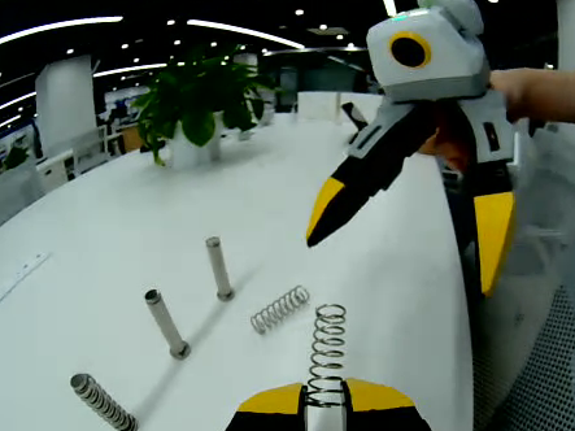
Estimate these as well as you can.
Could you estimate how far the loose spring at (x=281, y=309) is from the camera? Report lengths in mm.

220

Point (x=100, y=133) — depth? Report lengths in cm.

239.3

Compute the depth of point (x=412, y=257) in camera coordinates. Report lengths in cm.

27.8

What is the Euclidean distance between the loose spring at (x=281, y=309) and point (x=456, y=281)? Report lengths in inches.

7.0

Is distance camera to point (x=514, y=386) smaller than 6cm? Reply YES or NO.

NO

